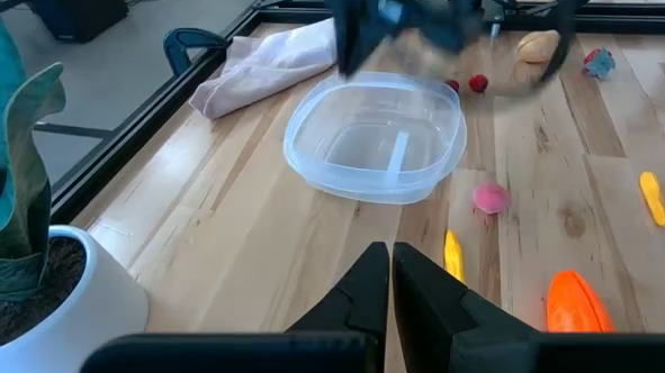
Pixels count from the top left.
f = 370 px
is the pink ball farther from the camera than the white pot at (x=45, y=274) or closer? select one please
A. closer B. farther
B
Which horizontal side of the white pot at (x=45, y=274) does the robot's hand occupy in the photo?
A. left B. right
B
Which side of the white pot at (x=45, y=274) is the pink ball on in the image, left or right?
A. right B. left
A
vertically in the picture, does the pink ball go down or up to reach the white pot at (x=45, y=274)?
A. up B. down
B
